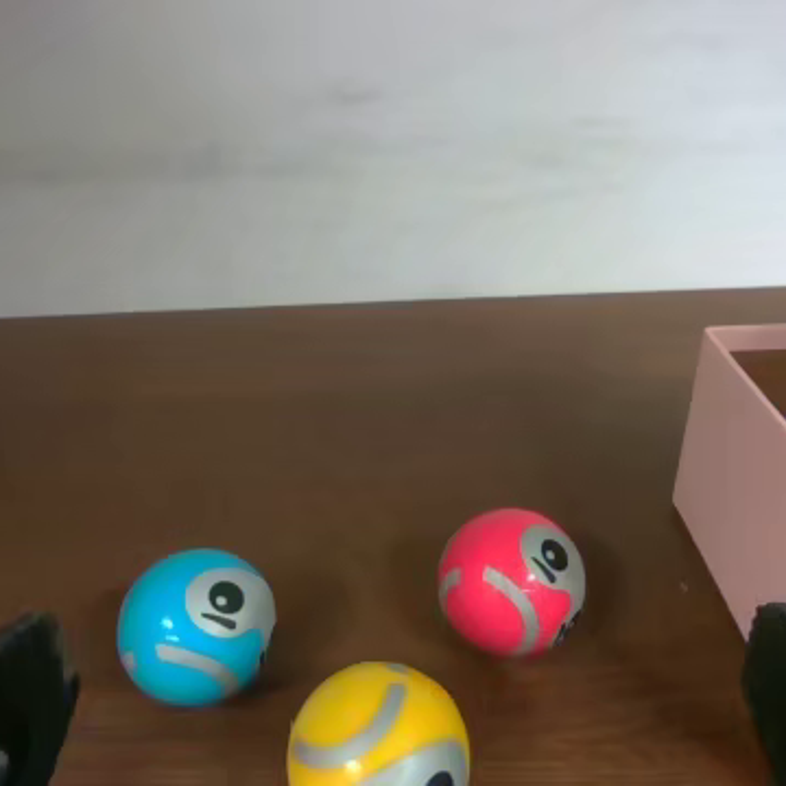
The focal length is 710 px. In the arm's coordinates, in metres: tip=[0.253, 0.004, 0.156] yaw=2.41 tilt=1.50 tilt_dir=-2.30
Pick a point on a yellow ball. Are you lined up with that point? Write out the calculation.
Yellow ball: at (376, 730)
Where the gripper would land if lowered vertically: below the image
Error right in the image ≈ -0.015 m
Error up in the image ≈ 0.066 m
Image right, in the arm's axes = (cos(yaw), sin(yaw)) = (cos(2.41), sin(2.41)) = (-0.744, 0.668)
Image up, in the arm's axes = (-sin(yaw), cos(yaw)) = (-0.668, -0.744)
Move = error right · image right + error up · image up = -0.015 · (-0.744, 0.668) + 0.066 · (-0.668, -0.744) = (-0.033, -0.059) m
Goal = tip + move = (0.253, 0.004) + (-0.033, -0.059) = (0.220, -0.055) m
Distance to move = √((-0.033)² + (-0.059)²) = 0.068 m
Lined up (within 0.02 m)? 0.068 ≥ 0.02, so no
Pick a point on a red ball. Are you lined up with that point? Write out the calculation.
Red ball: at (511, 577)
Where the gripper would land if lowered vertically: below the image
Error right in the image ≈ 0.033 m
Error up in the image ≈ 0.132 m
Image right, in the arm's axes = (cos(yaw), sin(yaw)) = (cos(2.41), sin(2.41)) = (-0.744, 0.668)
Image up, in the arm's axes = (-sin(yaw), cos(yaw)) = (-0.668, -0.744)
Move = error right · image right + error up · image up = 0.033 · (-0.744, 0.668) + 0.132 · (-0.668, -0.744) = (-0.113, -0.076) m
Goal = tip + move = (0.253, 0.004) + (-0.113, -0.076) = (0.140, -0.072) m
Distance to move = √((-0.113)² + (-0.076)²) = 0.136 m
Lined up (within 0.02 m)? 0.136 ≥ 0.02, so no
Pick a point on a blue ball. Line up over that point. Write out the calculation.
Blue ball: at (197, 621)
Where the gripper would land if lowered vertically: below the image
Error right in the image ≈ -0.081 m
Error up in the image ≈ 0.111 m
Image right, in the arm's axes = (cos(yaw), sin(yaw)) = (cos(2.41), sin(2.41)) = (-0.744, 0.668)
Image up, in the arm's axes = (-sin(yaw), cos(yaw)) = (-0.668, -0.744)
Move = error right · image right + error up · image up = -0.081 · (-0.744, 0.668) + 0.111 · (-0.668, -0.744) = (-0.014, -0.137) m
Goal = tip + move = (0.253, 0.004) + (-0.014, -0.137) = (0.239, -0.133) m
Distance to move = √((-0.014)² + (-0.137)²) = 0.138 m
Lined up to begin with (within 0.02 m)? 0.138 ≥ 0.02, so no
